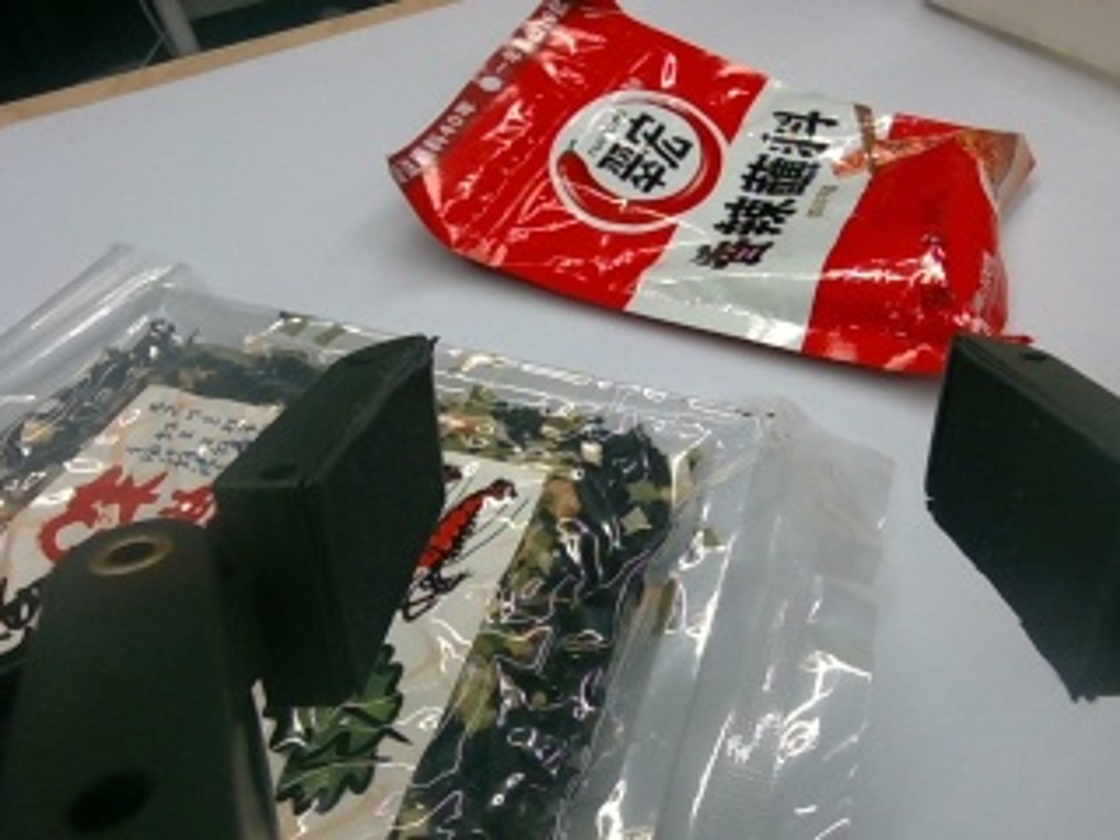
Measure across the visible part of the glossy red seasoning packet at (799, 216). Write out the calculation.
Real size ≈ 20.7 cm
Endpoints: (452, 103), (1004, 284)
Size in pixels = √((1004 − 452)² + (284 − 103)²) = 581 px
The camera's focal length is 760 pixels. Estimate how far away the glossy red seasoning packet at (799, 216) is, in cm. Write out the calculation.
Distance = focal length × real size ÷ size in pixels = 760 × 20.7 ÷ 581 = 27.1 cm
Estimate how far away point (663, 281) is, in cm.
25.3
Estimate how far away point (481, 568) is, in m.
0.173
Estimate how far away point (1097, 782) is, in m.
0.156
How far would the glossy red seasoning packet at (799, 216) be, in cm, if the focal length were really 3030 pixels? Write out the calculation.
Distance = focal length × real size ÷ size in pixels = 3030 × 20.7 ÷ 581 = 108.0 cm
